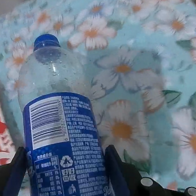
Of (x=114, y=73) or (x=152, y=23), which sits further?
(x=152, y=23)

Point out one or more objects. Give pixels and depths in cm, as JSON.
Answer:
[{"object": "empty Pepsi bottle", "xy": [63, 147], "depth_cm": 9.1}]

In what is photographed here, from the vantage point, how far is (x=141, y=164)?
14.5 cm

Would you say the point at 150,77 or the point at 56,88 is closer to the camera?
the point at 56,88

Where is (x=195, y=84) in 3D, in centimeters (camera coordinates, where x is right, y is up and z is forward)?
(11.4, 1.6, 16.9)

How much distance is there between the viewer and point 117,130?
0.539 ft

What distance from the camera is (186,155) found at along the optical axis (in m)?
0.141

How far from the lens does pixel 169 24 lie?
213 millimetres

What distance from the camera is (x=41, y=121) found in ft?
0.326

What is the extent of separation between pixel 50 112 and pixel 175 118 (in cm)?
12.6

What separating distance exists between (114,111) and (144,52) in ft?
0.283

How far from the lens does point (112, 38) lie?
0.719ft

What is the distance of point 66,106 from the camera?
10.6 cm

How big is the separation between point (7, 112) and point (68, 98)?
161 mm

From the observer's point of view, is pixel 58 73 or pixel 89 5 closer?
pixel 58 73

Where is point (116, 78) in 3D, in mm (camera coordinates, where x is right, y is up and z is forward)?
(21, 22, 189)

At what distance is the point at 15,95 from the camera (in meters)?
0.232

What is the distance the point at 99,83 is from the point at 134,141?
7.8 centimetres
